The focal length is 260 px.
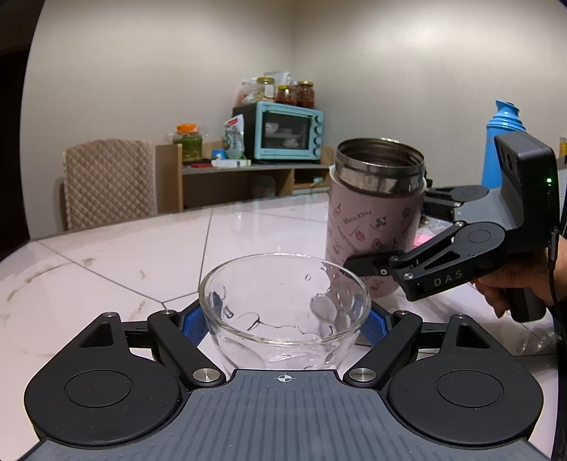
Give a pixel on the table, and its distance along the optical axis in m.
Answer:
(141, 256), 0.348 m

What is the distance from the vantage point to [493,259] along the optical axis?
0.14 metres

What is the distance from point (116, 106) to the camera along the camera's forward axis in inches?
37.92

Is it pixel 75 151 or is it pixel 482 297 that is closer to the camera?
pixel 482 297

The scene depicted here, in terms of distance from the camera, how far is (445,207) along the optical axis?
0.717ft

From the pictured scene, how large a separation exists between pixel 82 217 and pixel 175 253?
0.84m

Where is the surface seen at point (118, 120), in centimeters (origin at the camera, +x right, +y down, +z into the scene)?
(-76.9, -51.9, 99.4)

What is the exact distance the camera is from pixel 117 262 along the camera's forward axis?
320mm

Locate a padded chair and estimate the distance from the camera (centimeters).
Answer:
[106,181], 92.4 centimeters

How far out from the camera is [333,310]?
13.9cm

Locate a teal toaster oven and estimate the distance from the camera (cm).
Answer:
(280,131), 130.0 cm

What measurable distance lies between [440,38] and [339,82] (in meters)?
0.62

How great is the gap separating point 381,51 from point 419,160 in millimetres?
1274

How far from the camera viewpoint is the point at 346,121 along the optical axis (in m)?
1.31

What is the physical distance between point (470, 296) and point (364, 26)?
56.93 inches

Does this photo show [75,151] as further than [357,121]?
No

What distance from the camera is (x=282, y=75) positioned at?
1.31m

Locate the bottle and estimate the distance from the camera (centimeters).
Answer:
(371, 227), 19.4 centimeters

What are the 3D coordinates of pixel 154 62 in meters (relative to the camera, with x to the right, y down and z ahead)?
(-0.631, -0.826, 1.001)

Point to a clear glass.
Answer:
(283,305)

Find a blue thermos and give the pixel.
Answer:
[491, 158]

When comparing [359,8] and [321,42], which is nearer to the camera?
[359,8]

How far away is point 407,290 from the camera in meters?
0.16
